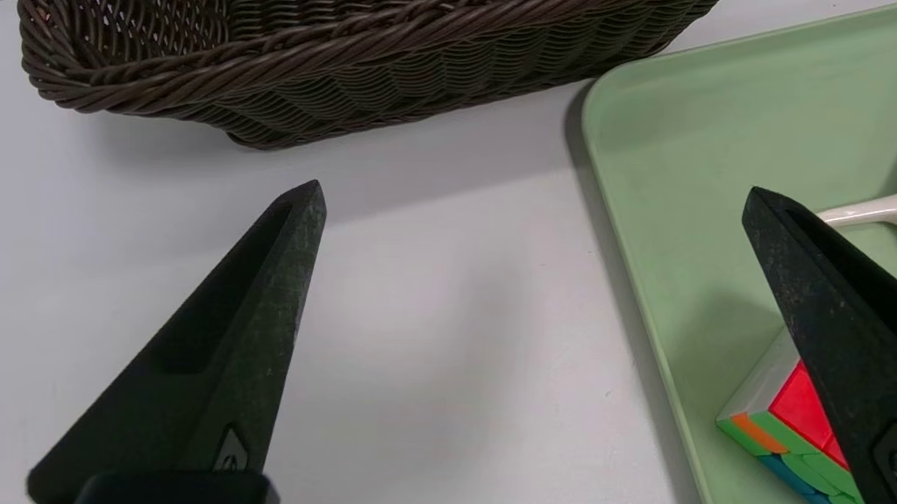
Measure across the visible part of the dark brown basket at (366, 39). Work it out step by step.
Actual size ~ 26.8 cm
Edge pixels: (20, 24), (691, 24)
Size in pixels = 691 - 20 = 671 px
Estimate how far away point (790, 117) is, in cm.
27.4
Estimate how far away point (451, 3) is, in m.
0.195
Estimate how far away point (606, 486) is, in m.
0.216
